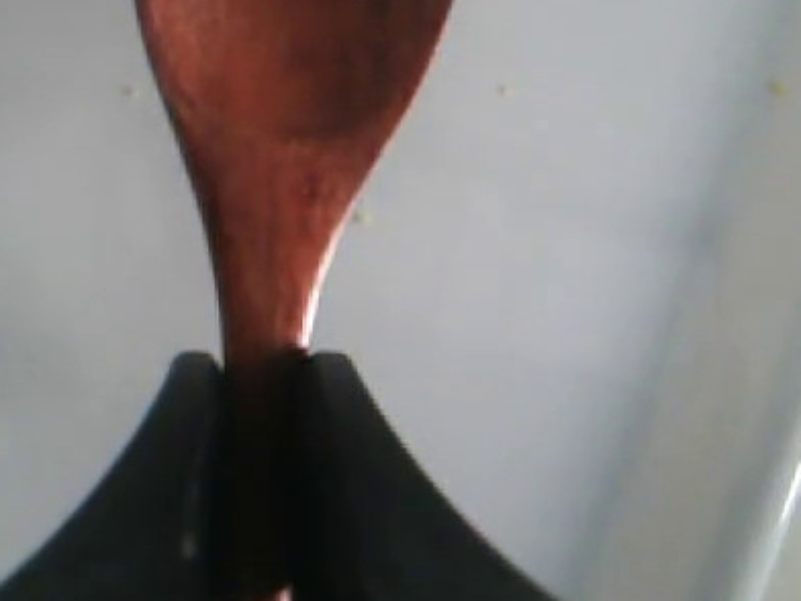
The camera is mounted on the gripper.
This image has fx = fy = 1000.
Operator: What distance is the wooden spoon @ (301,62) from the robot's fingertips? (in inches) Round it. Tell me briefly.
Robot: Around 2 in, I'd say.
